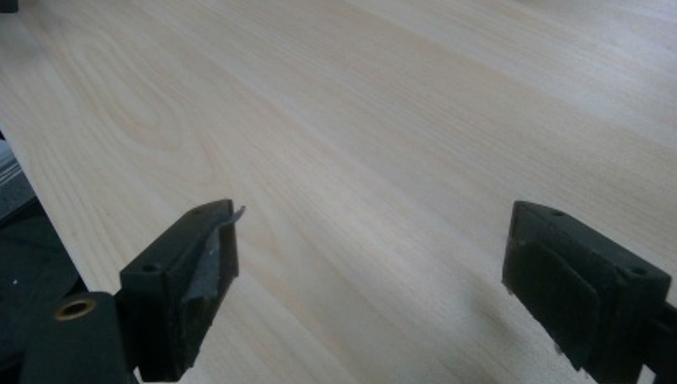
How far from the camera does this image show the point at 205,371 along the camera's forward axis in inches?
4.71

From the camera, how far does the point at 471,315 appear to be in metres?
0.116

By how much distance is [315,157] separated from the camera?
0.516ft

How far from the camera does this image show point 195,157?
0.168 m

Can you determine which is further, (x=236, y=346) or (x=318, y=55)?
(x=318, y=55)

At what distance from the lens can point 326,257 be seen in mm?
133

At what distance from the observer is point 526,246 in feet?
0.279

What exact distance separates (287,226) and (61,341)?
0.302 ft

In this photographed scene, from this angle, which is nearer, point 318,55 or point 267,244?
point 267,244

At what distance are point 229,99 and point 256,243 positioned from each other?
0.083 meters

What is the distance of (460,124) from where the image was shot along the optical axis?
15.4 centimetres

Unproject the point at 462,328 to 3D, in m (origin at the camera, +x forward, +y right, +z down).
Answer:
(0.115, 0.040, 0.044)

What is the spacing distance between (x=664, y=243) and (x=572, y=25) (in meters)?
0.112

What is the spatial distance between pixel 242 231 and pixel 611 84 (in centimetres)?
16.7

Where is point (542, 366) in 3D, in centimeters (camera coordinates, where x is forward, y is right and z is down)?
(10.7, 6.1, 5.2)

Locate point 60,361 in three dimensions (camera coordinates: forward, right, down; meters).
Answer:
(0.050, -0.039, 0.024)

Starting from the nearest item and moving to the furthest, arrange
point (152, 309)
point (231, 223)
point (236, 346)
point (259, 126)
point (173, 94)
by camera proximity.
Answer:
point (152, 309) → point (231, 223) → point (236, 346) → point (259, 126) → point (173, 94)

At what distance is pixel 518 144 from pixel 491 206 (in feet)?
0.104

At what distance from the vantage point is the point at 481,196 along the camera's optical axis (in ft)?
0.447

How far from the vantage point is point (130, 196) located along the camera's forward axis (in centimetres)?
16.2

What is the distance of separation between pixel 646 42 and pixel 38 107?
316mm

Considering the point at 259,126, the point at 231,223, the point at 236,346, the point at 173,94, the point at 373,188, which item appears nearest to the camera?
the point at 231,223

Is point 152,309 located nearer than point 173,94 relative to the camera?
Yes
